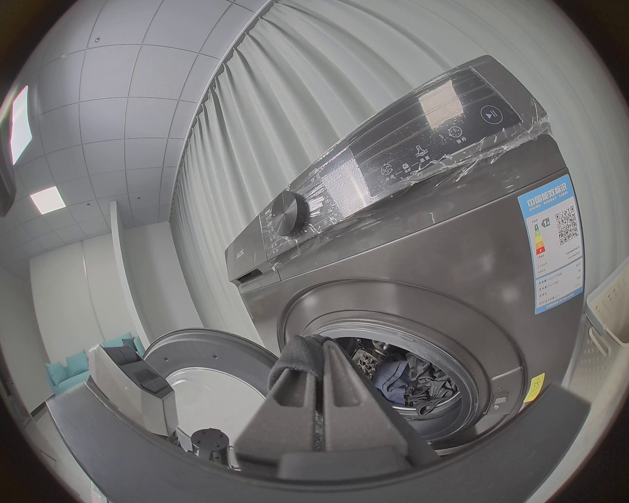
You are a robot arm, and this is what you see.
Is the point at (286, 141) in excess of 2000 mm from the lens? no
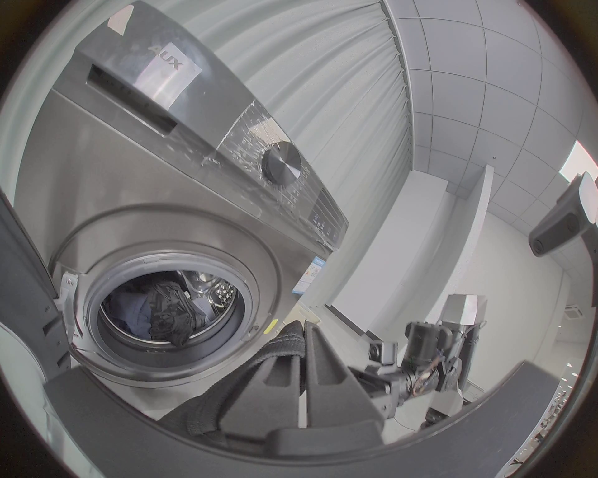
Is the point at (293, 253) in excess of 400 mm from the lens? no
